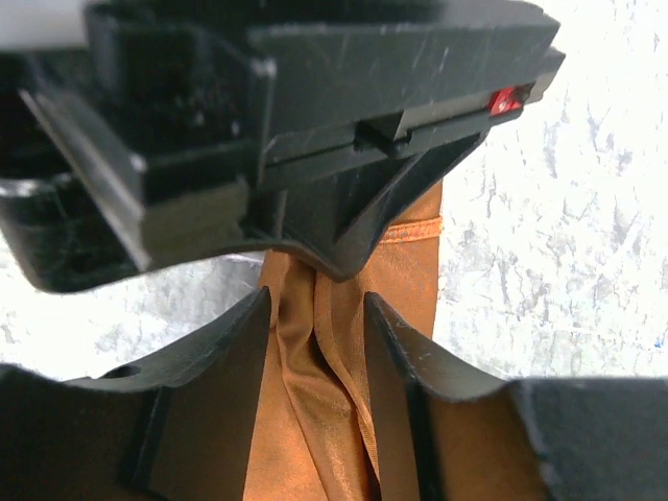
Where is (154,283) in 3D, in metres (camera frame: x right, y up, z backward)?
(-0.080, -0.014, -0.182)

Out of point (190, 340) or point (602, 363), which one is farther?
point (602, 363)

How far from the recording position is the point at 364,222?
122 millimetres

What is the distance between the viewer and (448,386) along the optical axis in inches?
2.73

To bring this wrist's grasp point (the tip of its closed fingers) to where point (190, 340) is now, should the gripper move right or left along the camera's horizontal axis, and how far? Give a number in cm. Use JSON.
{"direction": "left", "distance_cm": 2.7}

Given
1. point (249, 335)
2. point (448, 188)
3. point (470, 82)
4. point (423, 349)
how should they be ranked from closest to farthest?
point (470, 82), point (423, 349), point (249, 335), point (448, 188)

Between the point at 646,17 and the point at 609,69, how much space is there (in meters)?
0.032

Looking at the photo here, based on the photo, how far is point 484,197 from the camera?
198 mm

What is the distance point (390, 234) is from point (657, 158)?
0.497 feet

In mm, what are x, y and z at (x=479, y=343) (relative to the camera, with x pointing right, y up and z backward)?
(73, -45, -202)

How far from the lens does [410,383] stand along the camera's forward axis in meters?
0.071

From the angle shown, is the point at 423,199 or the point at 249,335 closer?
the point at 249,335

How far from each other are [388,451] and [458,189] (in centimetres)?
14.2

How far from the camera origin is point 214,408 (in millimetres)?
82

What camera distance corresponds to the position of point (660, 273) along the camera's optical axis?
21.2cm

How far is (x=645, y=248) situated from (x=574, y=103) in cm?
8.4

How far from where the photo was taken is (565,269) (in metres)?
0.205

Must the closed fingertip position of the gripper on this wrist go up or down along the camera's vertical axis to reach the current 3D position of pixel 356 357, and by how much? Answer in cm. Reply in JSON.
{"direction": "down", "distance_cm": 2.7}

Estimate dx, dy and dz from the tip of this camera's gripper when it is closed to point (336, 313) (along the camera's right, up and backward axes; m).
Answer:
(0.008, -0.008, -0.024)

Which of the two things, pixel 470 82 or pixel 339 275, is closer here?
pixel 470 82

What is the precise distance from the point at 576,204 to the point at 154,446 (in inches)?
8.46

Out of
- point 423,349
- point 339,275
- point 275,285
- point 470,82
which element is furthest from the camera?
point 275,285

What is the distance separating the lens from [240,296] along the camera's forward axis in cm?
18.7

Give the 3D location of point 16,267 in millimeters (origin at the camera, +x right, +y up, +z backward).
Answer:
(-137, -6, -175)

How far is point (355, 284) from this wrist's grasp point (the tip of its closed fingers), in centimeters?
2.9

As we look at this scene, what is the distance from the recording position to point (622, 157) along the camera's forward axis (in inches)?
8.09

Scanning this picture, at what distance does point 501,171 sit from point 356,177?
0.127 meters
